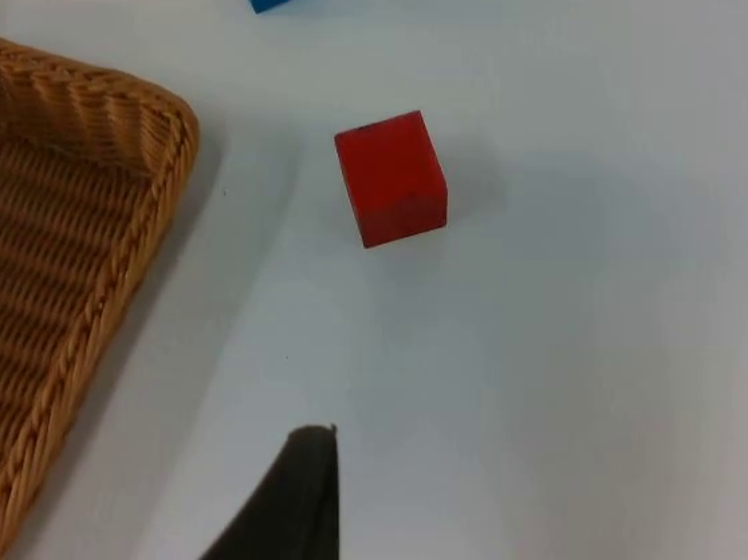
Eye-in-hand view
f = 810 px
How wide is the red cube, so I know how far to open the claw, in meters? -> 0.048 m.
Please identify which of the red cube and the wicker basket is nearest the camera. -> The red cube.
